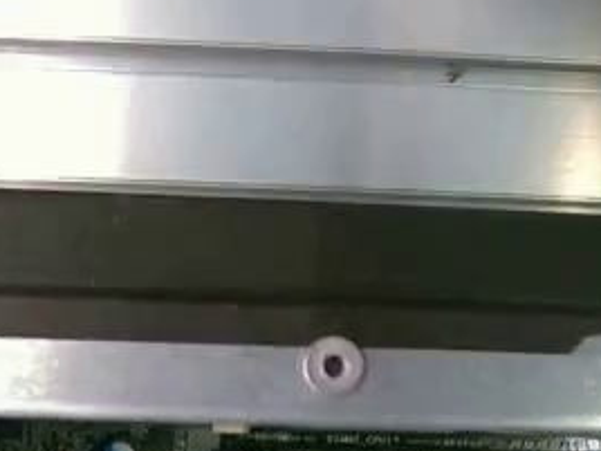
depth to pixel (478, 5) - 27 cm
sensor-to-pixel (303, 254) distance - 7 cm
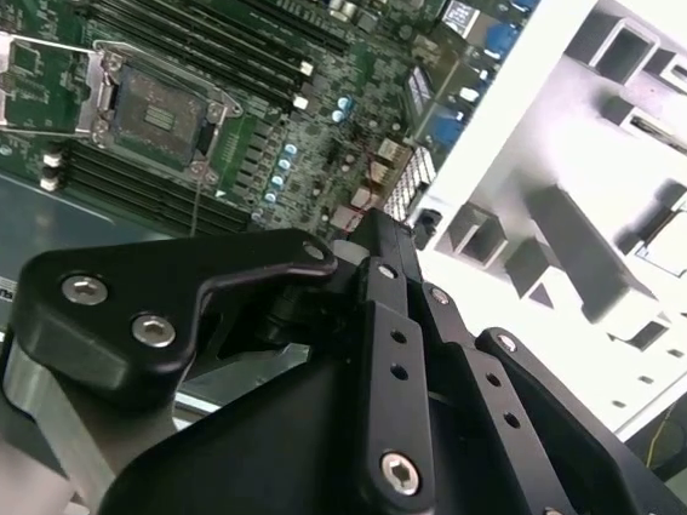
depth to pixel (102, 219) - 37 cm
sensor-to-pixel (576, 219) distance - 32 cm
